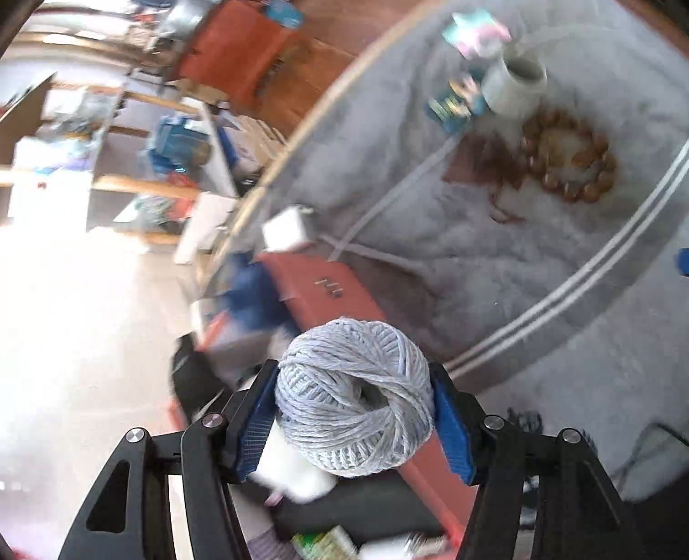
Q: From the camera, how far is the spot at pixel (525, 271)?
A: approx. 21.2cm
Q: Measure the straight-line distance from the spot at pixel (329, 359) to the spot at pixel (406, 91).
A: approx. 31.7cm
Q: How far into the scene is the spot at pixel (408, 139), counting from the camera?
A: approx. 27.4cm
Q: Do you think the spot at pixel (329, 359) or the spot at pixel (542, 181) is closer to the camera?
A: the spot at pixel (329, 359)
